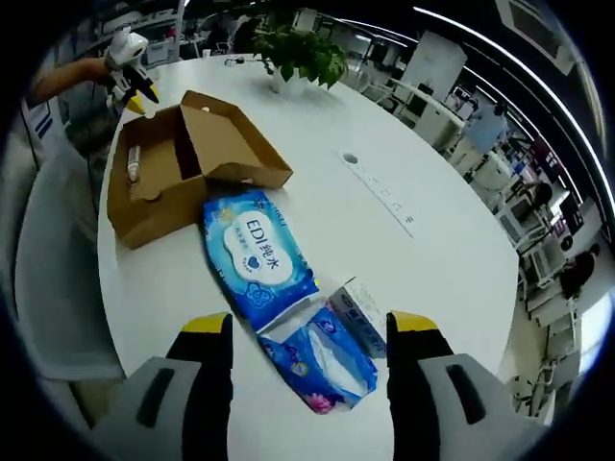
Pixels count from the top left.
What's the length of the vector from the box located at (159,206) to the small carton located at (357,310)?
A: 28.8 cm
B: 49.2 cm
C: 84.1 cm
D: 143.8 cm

A

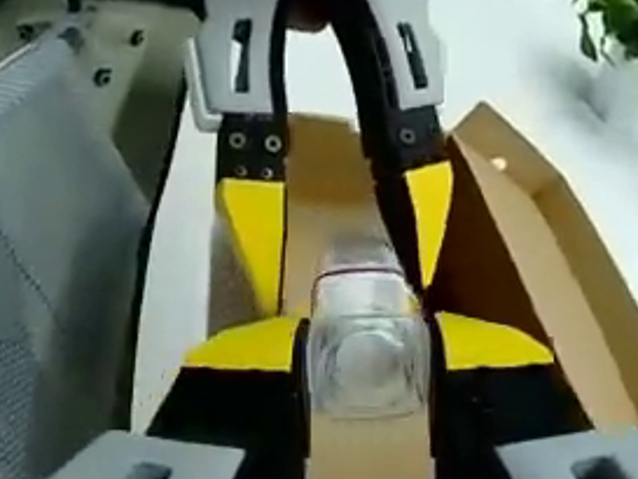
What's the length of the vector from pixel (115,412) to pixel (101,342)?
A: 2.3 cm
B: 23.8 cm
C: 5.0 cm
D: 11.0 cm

C

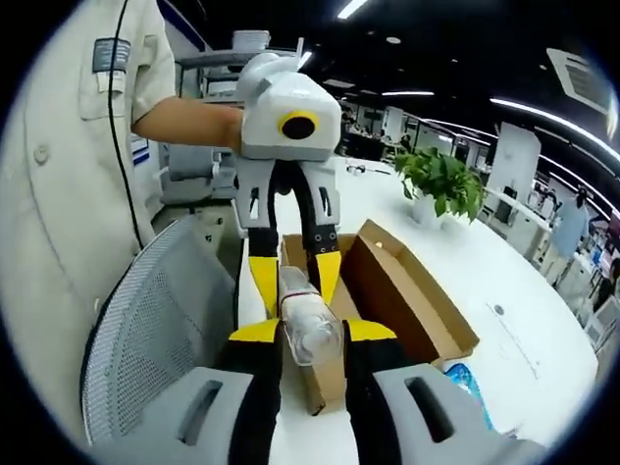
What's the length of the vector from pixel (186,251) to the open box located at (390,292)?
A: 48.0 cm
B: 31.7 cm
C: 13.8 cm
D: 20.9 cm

B

